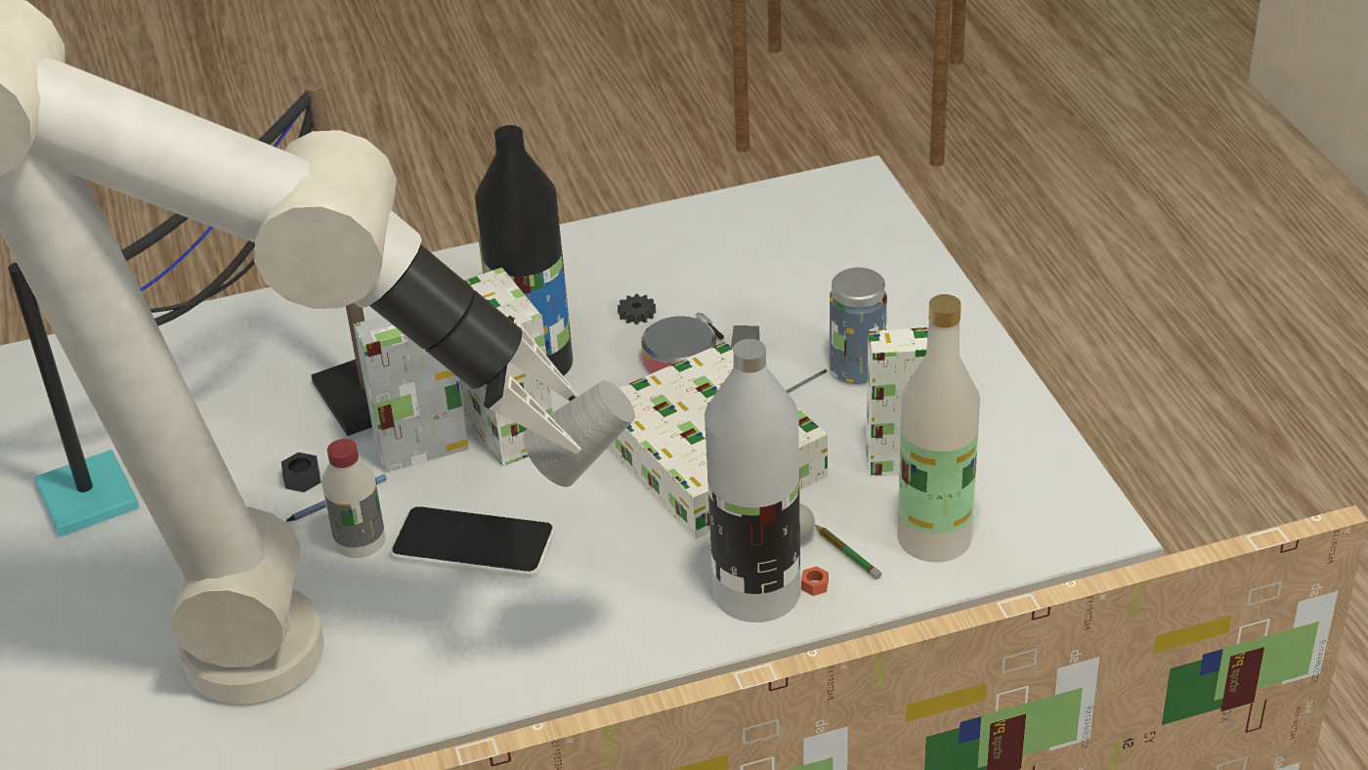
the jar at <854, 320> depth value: 7.4 feet.
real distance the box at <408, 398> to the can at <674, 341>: 1.1 feet.
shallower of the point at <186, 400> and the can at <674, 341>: The point at <186, 400>.
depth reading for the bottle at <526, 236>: 7.3 feet.
